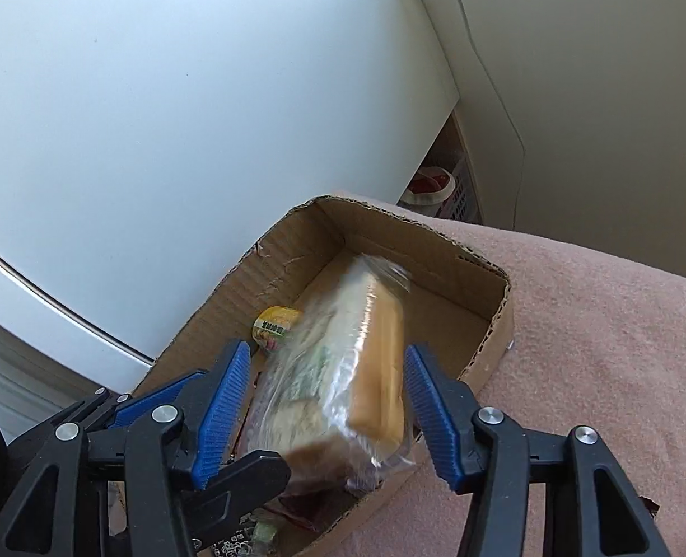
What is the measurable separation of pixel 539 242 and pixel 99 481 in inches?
10.14

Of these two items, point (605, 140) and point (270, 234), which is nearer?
point (270, 234)

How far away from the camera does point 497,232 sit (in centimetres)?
23.0

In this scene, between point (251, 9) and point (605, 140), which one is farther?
point (605, 140)

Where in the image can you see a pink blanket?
(629,354)

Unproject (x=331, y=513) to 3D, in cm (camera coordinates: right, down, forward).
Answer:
(-0.5, 14.0, 17.1)

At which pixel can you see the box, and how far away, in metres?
[484,298], 0.179 metres

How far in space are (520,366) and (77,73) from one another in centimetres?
35.7

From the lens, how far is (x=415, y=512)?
15.6 cm

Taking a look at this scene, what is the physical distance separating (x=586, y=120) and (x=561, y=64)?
4.00 inches

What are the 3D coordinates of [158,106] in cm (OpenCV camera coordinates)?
(-14.6, -13.6, 22.0)

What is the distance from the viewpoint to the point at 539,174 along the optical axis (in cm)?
56.1

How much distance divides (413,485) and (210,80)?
33.4cm

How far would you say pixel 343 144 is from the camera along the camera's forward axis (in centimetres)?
38.2

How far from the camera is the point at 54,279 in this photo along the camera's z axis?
0.635 feet

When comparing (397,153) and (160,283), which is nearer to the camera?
(160,283)

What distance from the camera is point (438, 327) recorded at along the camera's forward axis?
21.2 centimetres

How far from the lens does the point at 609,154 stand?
42.0cm

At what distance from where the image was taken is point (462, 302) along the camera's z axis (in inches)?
8.11
